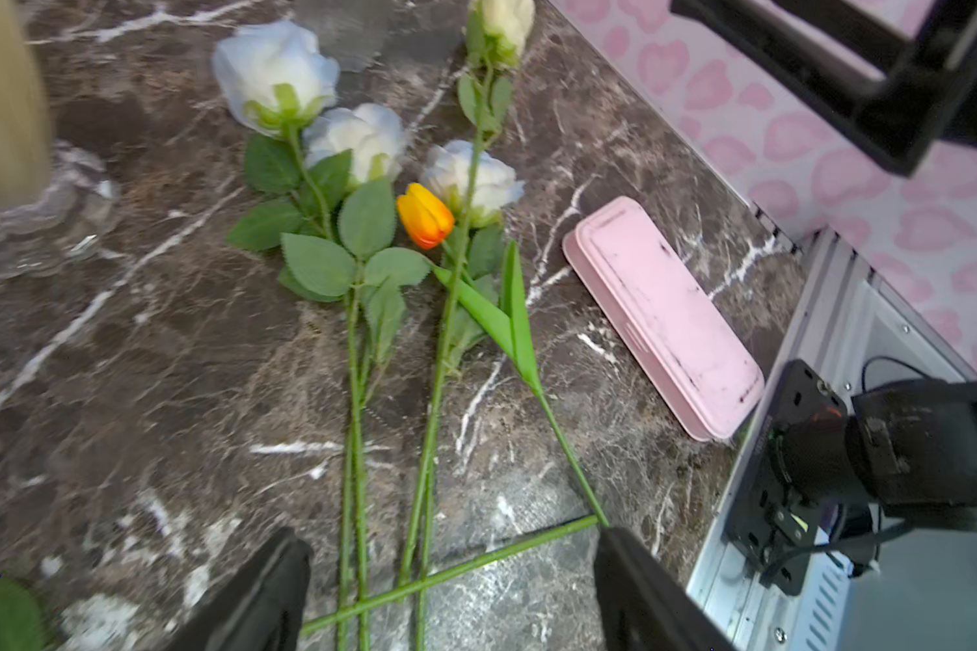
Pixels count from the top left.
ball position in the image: Not in the image
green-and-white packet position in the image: Not in frame
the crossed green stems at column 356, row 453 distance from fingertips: 19.7 cm
